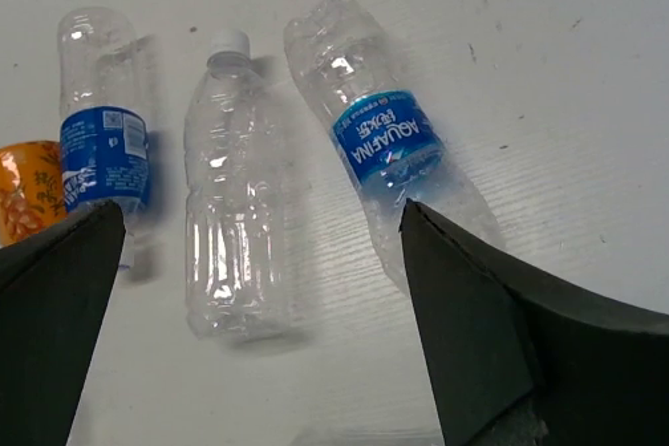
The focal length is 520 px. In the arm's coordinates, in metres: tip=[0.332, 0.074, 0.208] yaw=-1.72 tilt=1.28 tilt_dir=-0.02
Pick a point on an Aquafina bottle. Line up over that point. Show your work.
Aquafina bottle: at (382, 136)
Going straight down, the gripper lands at: (399, 289)
Gap right in the picture ≈ 0.009 m (measured in the arm's xy plane; from this camera angle, the point appears left of the landing spot)
Gap up in the picture ≈ 0.075 m
Picture right, in the arm's axes = (cos(yaw), sin(yaw)) = (cos(-1.72), sin(-1.72)) = (-0.149, -0.989)
Picture up, in the arm's axes = (-sin(yaw), cos(yaw)) = (0.989, -0.149)
Move = gap right · picture right + gap up · picture up = 0.009 · (-0.149, -0.989) + 0.075 · (0.989, -0.149) = (0.073, -0.020) m
New position = tip + move = (0.332, 0.074) + (0.073, -0.020) = (0.405, 0.054) m
Length of the move = √(0.073² + (-0.020)²) = 0.076 m
Lined up before the move (within 0.02 m)? 0.076 ≥ 0.02, so no
